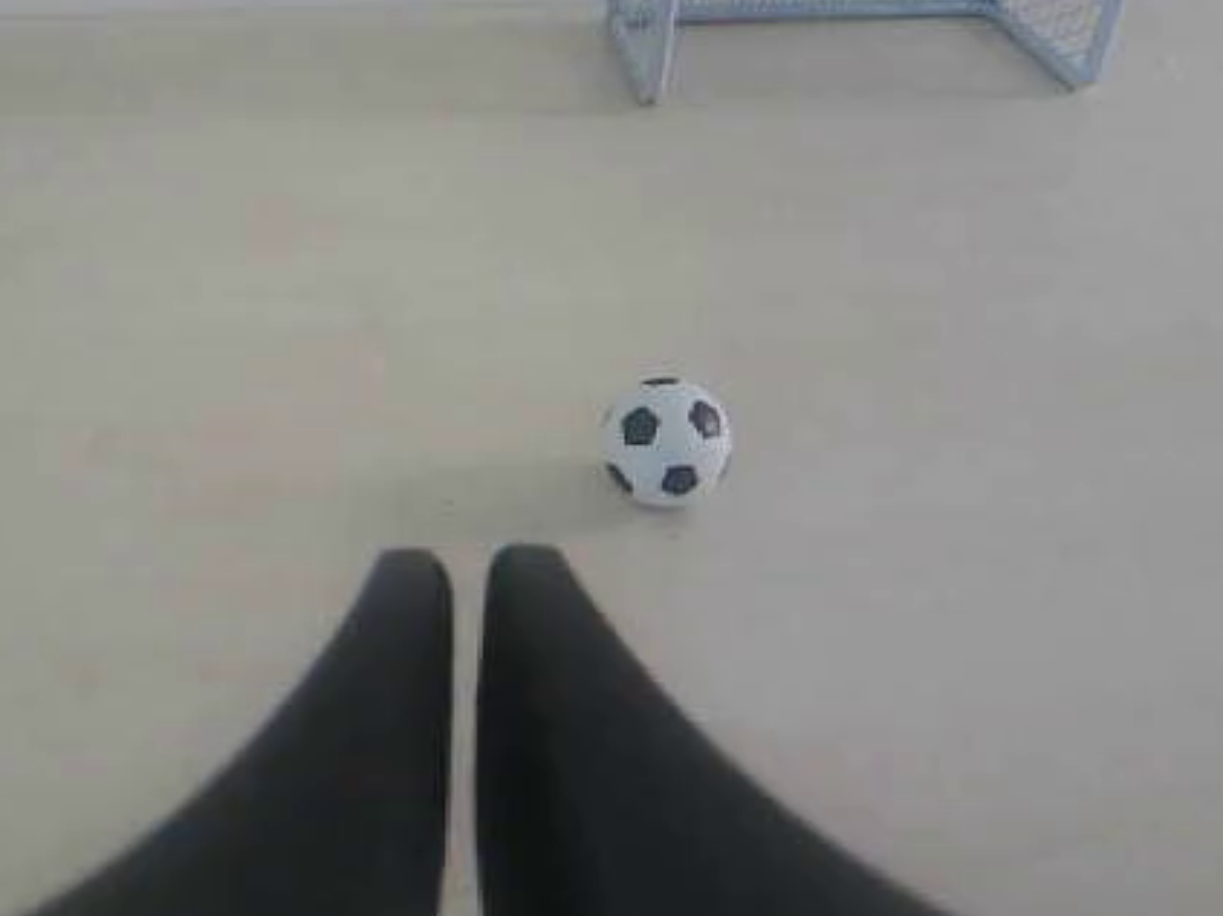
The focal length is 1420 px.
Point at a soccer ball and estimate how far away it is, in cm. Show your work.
Position in the image: (666, 431)
Edge pixels: (666, 377), (666, 507)
Size in the image = 507 - 377 = 130 px
Actual size ≈ 3.5 cm
Distance = focal length × actual size / size in the image = 1420 × 3.5 / 130 = 38.2 cm
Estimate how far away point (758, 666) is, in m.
0.349
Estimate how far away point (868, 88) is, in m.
0.628
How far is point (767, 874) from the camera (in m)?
0.069
